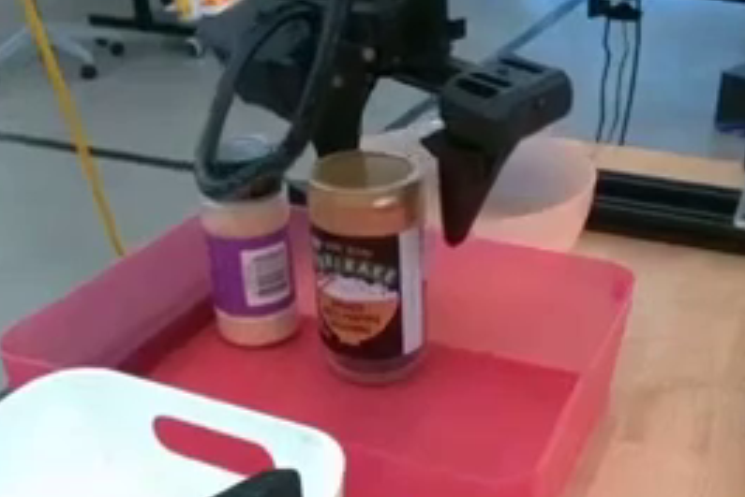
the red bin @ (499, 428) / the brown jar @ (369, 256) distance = 10.7 centimetres
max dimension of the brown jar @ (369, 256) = 11.8 centimetres
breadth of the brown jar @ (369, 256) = 5.5 centimetres
